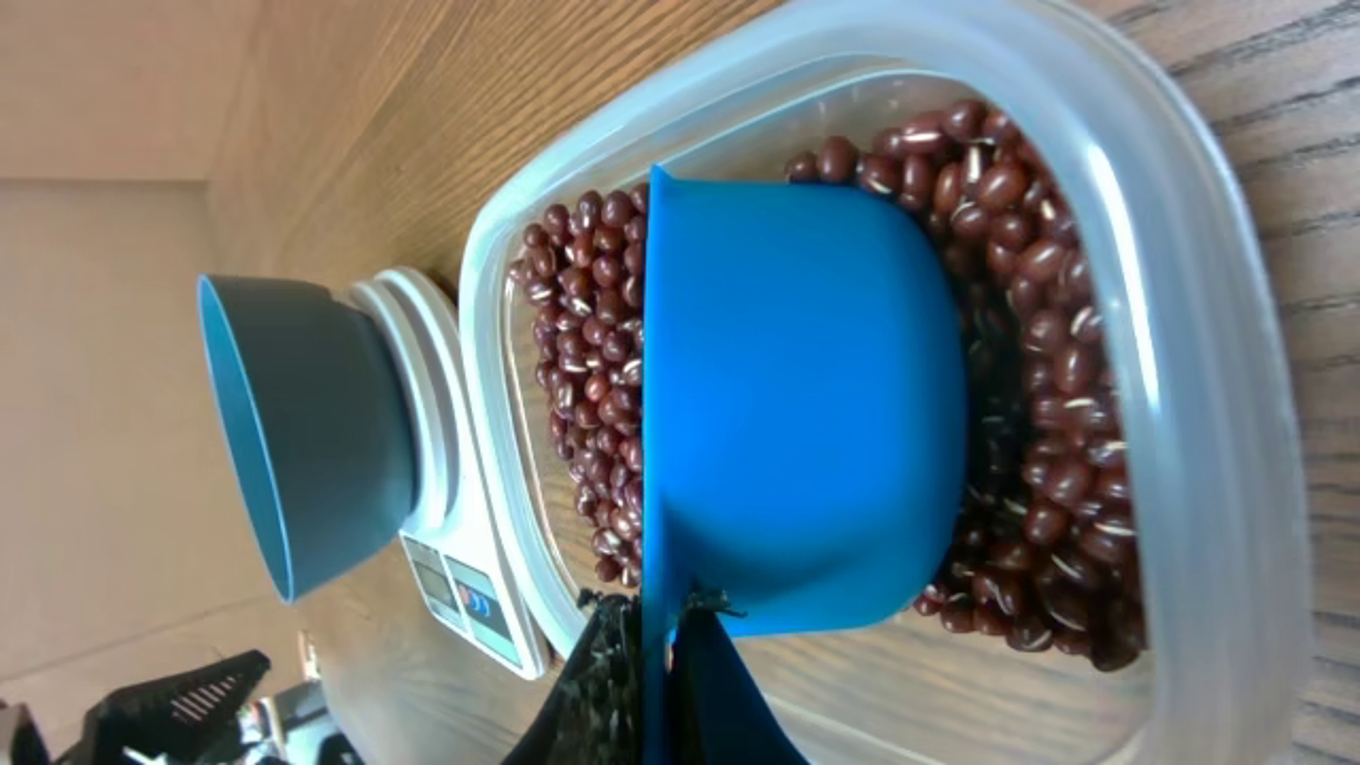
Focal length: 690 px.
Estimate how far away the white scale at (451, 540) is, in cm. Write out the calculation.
Real size ≈ 22.1 cm
Opposite edges: (385, 270), (491, 658)
Apparent size = sqrt((491 - 385)^2 + (658 - 270)^2) = 402 px
Depth = focal length * real size / apparent size = 690 * 22.1 / 402 = 37.9 cm
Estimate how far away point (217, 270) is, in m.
1.00
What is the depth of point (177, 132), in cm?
78.8
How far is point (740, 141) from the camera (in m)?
0.12
